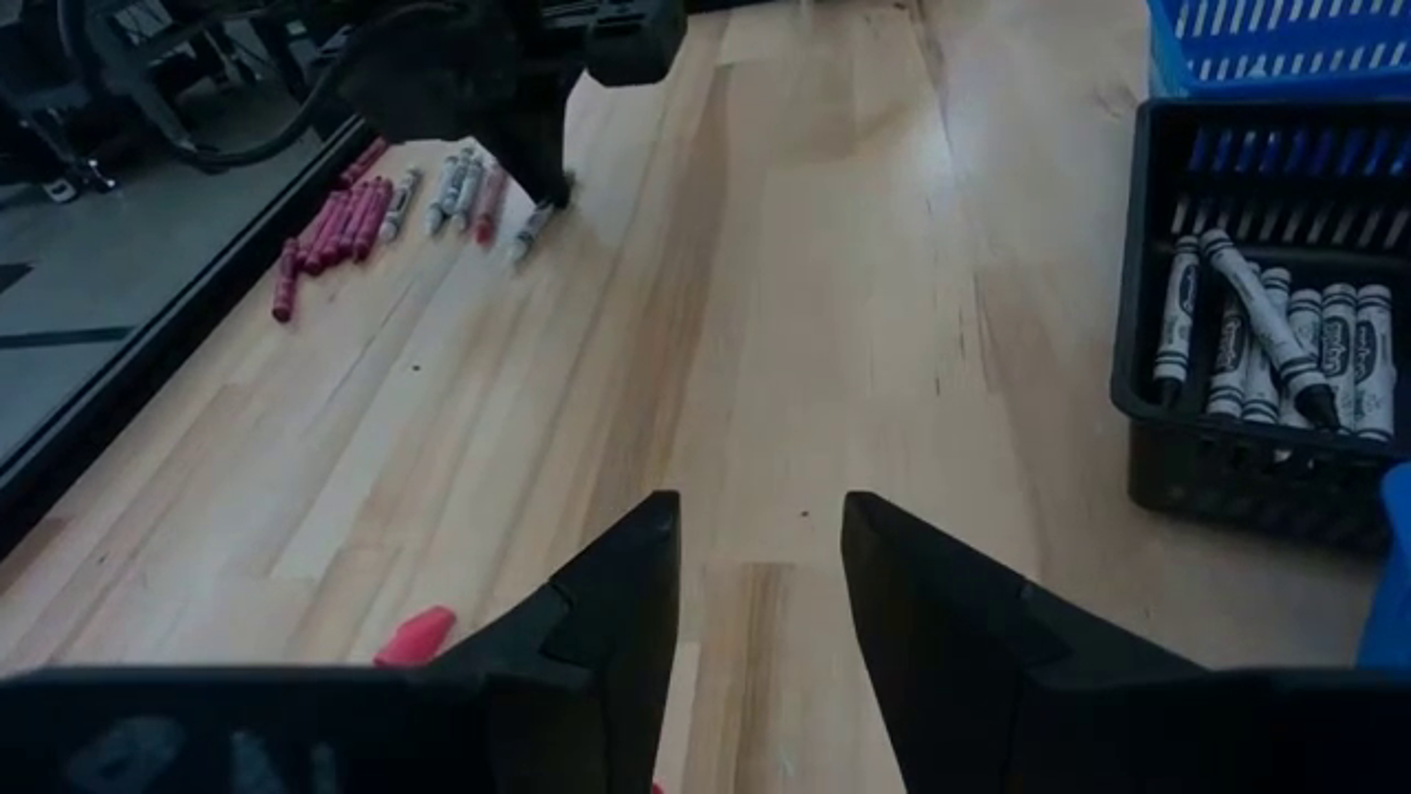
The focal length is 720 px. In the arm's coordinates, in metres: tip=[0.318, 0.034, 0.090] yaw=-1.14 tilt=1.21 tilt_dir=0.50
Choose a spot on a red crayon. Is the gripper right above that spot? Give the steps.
Red crayon: pixel (415, 640)
Where the gripper would land: (832, 776)
Error right in the picture ≈ -0.117 m
Error up in the picture ≈ 0.044 m
Picture right, in the arm's axes = (cos(yaw), sin(yaw)) = (cos(-1.14), sin(-1.14)) = (0.418, -0.909)
Picture up, in the arm's axes = (-sin(yaw), cos(yaw)) = (0.909, 0.418)
Move = error right × picture right + error up × picture up = -0.117 × (0.418, -0.909) + 0.044 × (0.909, 0.418) = (-0.009, 0.125) m
Goal = tip + move = (0.318, 0.034) + (-0.009, 0.125) = (0.309, 0.159) m
Distance to move = √((-0.009)² + 0.125²) = 0.125 m
Lined up (within 0.02 m)? 0.125 ≥ 0.02, so no
